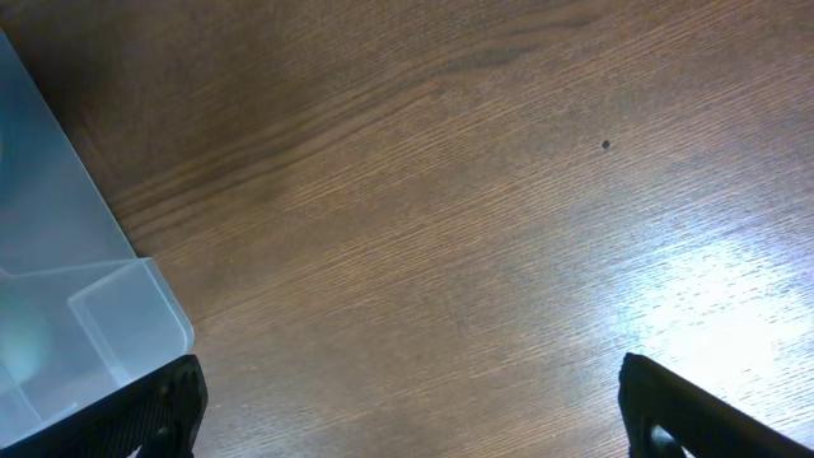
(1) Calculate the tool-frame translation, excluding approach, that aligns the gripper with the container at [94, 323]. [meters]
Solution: 0.229 to the left / 0.119 down
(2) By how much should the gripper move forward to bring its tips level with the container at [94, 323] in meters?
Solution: 0.172
